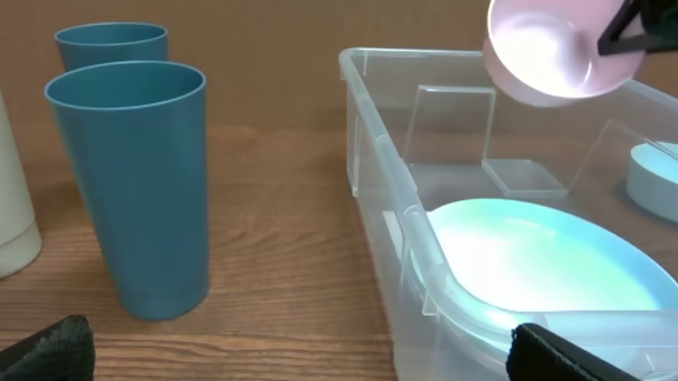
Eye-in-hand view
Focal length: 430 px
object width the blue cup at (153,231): 7.4 centimeters
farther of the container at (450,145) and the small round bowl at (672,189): the container
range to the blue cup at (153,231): 25.9 centimeters
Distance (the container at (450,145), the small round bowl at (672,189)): 21.1 centimeters
